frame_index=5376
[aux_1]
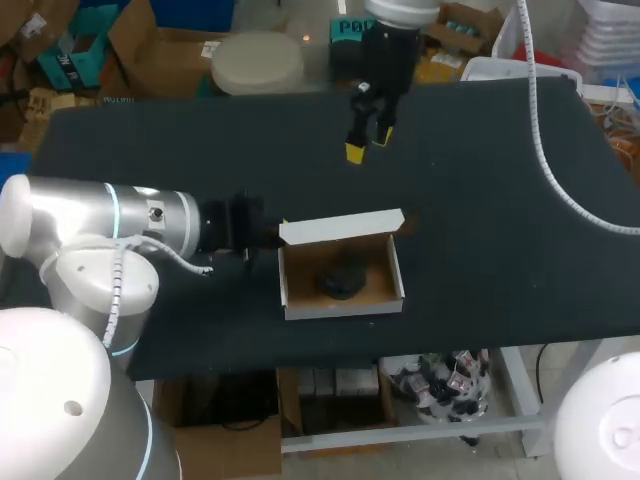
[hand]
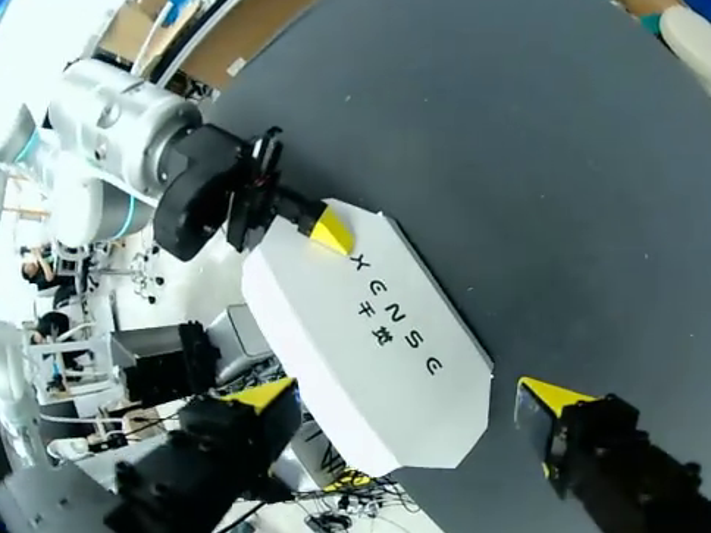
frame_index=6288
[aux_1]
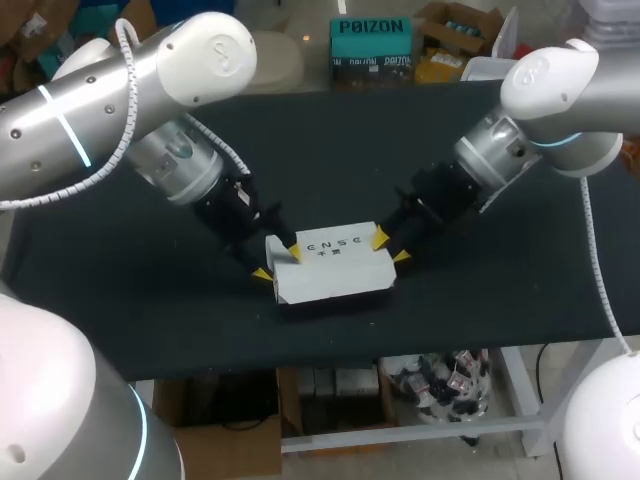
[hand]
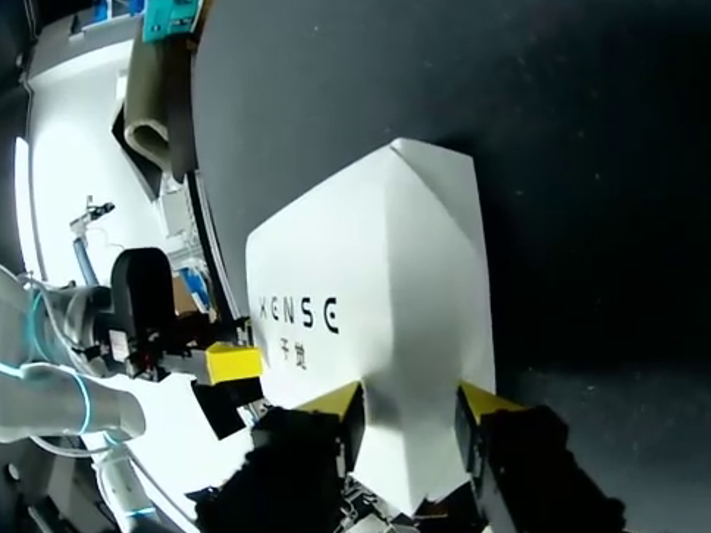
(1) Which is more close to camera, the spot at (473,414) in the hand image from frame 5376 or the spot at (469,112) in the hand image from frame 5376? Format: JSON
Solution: {"result": "spot at (473,414) in the hand image from frame 5376"}
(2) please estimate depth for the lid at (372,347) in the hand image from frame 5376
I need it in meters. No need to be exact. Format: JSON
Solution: {"result_m": 0.23}
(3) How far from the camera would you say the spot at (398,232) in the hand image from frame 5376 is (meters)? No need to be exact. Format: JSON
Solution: {"result_m": 0.34}
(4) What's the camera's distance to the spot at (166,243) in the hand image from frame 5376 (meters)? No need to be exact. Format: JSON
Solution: {"result_m": 0.21}
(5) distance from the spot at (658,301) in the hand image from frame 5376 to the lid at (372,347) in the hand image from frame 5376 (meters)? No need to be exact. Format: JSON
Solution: {"result_m": 0.31}
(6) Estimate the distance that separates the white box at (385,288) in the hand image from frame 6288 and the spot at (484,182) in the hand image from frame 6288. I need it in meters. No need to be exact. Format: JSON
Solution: {"result_m": 0.06}
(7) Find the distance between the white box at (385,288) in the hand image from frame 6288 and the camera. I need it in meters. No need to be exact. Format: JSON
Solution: {"result_m": 0.10}
